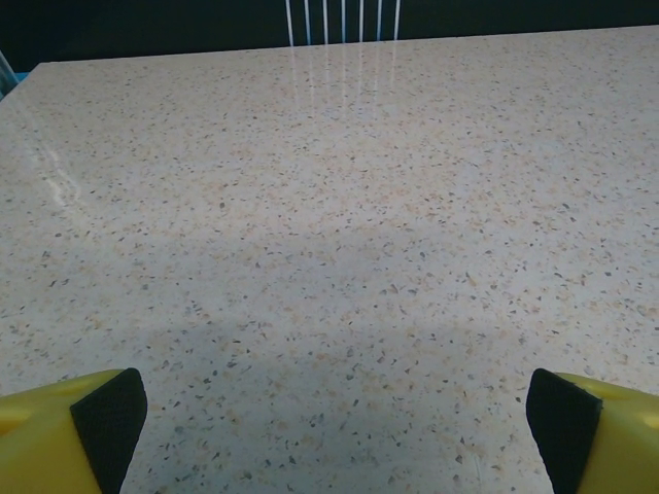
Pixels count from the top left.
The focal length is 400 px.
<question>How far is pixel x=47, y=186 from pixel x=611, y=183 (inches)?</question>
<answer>15</answer>
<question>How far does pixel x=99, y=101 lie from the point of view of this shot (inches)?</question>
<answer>14</answer>
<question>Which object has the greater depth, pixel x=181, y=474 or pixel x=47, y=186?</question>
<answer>pixel x=47, y=186</answer>
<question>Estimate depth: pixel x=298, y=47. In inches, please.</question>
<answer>16</answer>
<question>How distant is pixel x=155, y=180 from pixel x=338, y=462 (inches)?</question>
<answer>8</answer>
